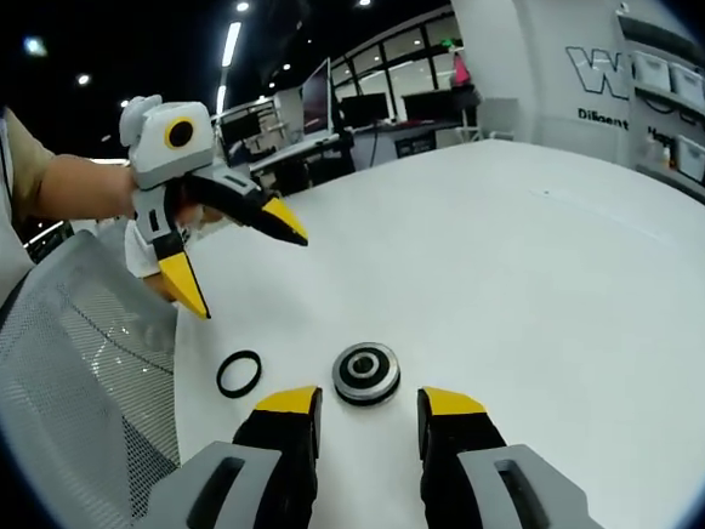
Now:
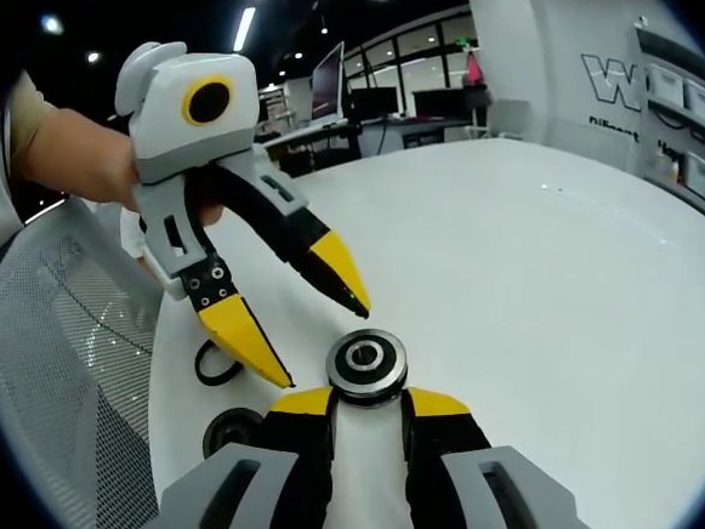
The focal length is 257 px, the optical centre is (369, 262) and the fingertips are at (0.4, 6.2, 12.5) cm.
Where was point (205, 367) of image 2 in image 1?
[226, 381]
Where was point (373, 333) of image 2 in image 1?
[370, 345]
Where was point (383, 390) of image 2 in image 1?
[380, 392]
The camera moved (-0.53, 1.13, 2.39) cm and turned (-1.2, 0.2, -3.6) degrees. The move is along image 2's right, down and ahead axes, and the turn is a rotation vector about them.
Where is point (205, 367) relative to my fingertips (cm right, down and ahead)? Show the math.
Match in image 1: (226, 381)
Lens distortion: too large to triangulate
Depth by eye: about 14.7 cm
Right of the camera: about -11.9 cm
Down from the camera: about 7.6 cm
From the fingertips = (right, down, depth) - fingertips = (-11.9, 7.6, 14.7) - (0.4, 6.2, 12.5) = (-12.3, 1.4, 2.2) cm
Between the fingers? no
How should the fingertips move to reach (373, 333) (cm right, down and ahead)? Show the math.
Match in image 1: (370, 345)
Lens distortion: small
With the camera's turn undone = (370, 345) rotated by (1.2, -0.2, 3.6) degrees = (364, 339)
Shift in x = 364 - 373 = -9 px, too small to triangulate
Depth by eye: about 13.7 cm
Right of the camera = (x - centre x) * depth / focal length = (373 - 369) * 13.7 / 257 = 0.2 cm
Down from the camera = (y - centre y) * depth / focal length = (333 - 262) * 13.7 / 257 = 3.8 cm
From the fingertips = (right, down, depth) - fingertips = (0.2, 3.8, 13.7) - (0.4, 6.2, 12.5) = (-0.2, -2.4, 1.2) cm
Between the fingers? no
